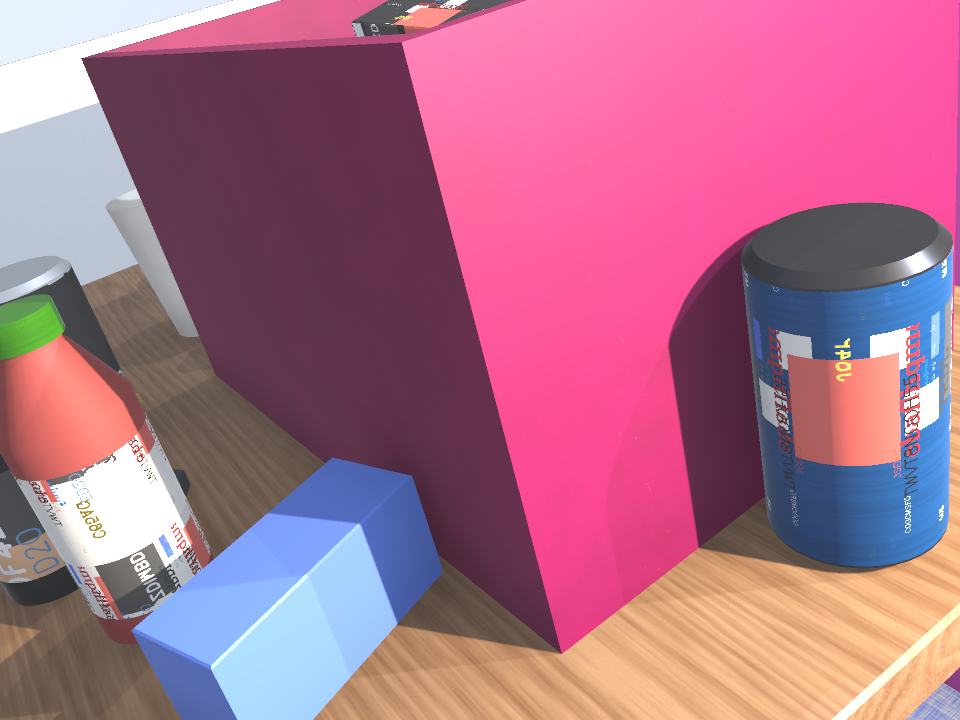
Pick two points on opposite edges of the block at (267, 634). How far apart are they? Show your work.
Physical span ≈ 11.8 cm
Edge pixels: (178, 712), (420, 503)
Span in the image = √((420 − 178)² + (712 − 503)²) = 320 px
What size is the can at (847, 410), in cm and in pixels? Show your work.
Physical span ≈ 13.2 cm
Edge pixels: (847, 203), (847, 567)
Span in the image = 567 − 203 = 364 px
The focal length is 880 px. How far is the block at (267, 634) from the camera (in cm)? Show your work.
Depth = focal length × physical span ÷ span in the image = 880 × 11.8 ÷ 320 = 32.5 cm
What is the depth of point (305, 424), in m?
0.478
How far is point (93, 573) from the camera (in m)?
0.366
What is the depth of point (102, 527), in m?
0.356
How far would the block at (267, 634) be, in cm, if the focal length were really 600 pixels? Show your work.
Depth = focal length × physical span ÷ span in the image = 600 × 11.8 ÷ 320 = 22.1 cm
